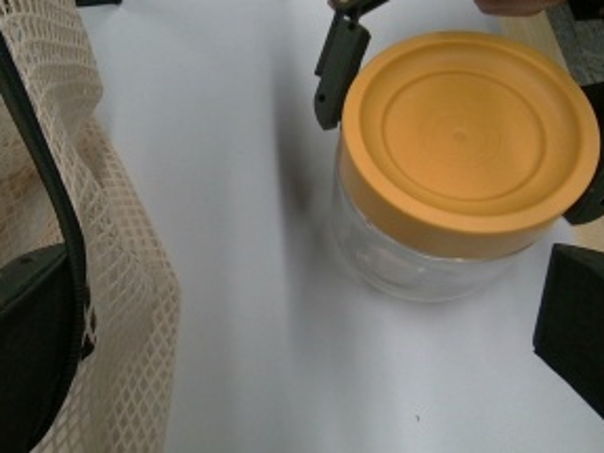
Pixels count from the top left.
lens-to-orange lid at (468, 135) distance (centimetres) = 15.4
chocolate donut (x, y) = no chocolate donut visible
